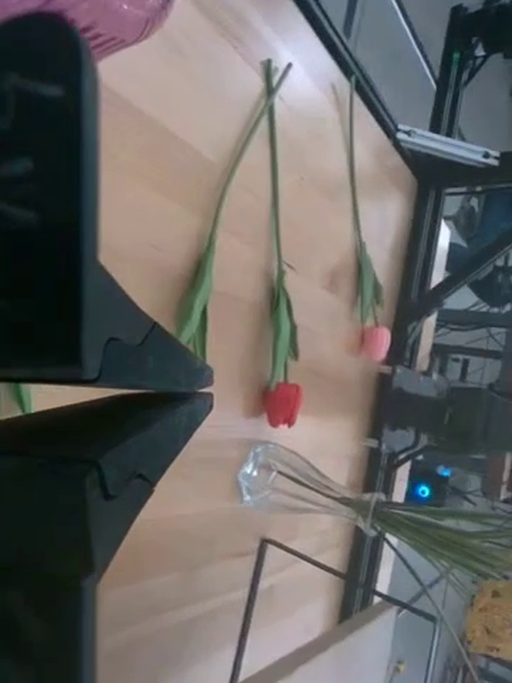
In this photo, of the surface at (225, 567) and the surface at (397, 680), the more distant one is the surface at (397, 680).
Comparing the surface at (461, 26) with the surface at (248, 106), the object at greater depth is the surface at (461, 26).
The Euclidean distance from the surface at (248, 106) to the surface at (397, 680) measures four thousand eighty-eight millimetres.
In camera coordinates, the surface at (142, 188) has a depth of three hundred fifteen millimetres.
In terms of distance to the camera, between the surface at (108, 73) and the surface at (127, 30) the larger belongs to the surface at (108, 73).
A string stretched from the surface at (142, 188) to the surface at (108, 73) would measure seventy millimetres.
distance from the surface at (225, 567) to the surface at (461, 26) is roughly eight hundred thirty-five millimetres
